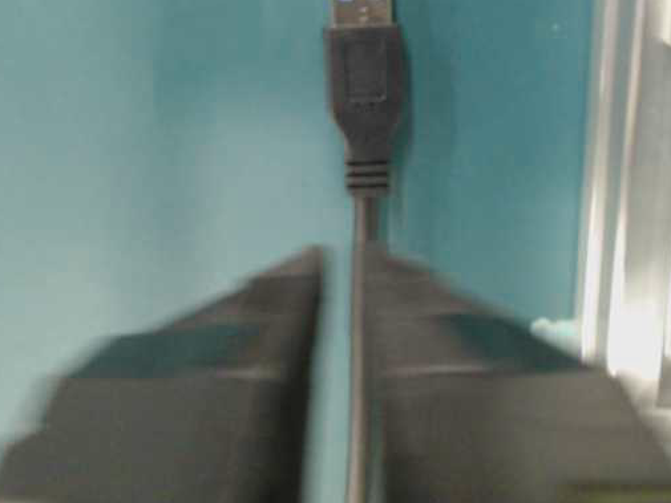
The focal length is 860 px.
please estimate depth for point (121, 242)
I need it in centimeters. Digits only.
20.1

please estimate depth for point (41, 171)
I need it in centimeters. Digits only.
19.4

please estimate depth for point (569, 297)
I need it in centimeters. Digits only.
20.4

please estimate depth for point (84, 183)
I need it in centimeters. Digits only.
19.5

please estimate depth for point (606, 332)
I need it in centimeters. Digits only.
18.3

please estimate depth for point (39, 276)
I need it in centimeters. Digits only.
20.4

